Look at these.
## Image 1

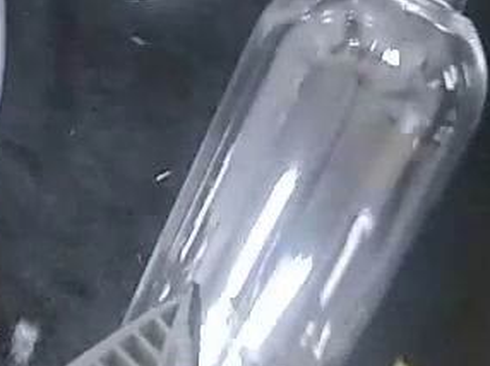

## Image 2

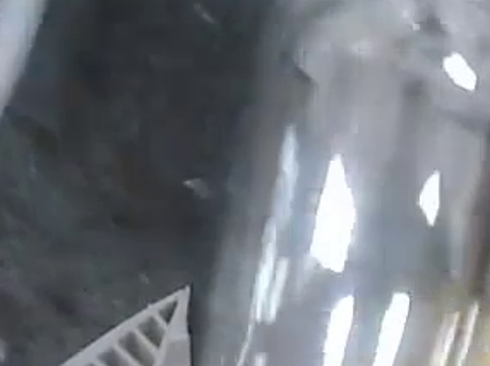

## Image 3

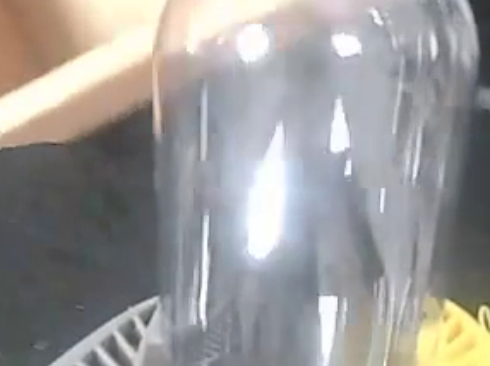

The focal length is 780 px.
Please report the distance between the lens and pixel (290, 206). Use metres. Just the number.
0.101
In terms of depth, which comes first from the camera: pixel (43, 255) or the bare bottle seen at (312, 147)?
bare bottle seen at (312, 147)
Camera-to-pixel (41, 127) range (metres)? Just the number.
0.188
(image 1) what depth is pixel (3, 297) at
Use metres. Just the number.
0.197
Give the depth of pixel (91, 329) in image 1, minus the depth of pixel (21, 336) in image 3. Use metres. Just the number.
-0.055
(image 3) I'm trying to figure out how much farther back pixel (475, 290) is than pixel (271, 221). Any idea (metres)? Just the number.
0.109
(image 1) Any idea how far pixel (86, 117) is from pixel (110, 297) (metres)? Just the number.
0.044
